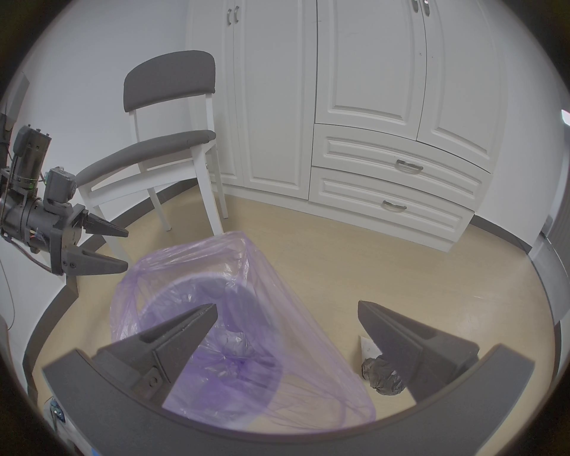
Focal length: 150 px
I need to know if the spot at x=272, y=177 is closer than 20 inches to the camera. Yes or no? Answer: no
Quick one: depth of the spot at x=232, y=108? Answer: 24.8 inches
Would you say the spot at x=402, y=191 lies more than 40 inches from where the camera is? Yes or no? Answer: no
